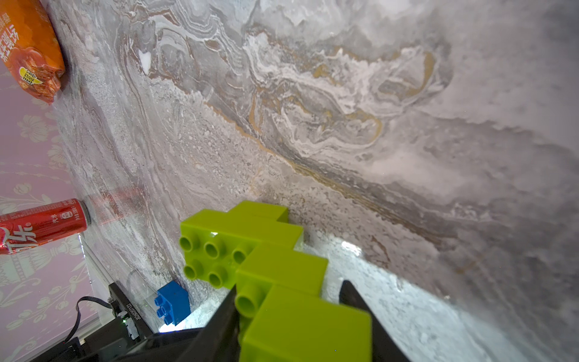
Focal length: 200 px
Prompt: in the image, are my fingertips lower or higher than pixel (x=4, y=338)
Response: higher

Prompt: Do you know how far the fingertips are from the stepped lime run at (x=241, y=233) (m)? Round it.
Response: 0.04

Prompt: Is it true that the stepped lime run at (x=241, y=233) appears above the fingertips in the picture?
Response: yes

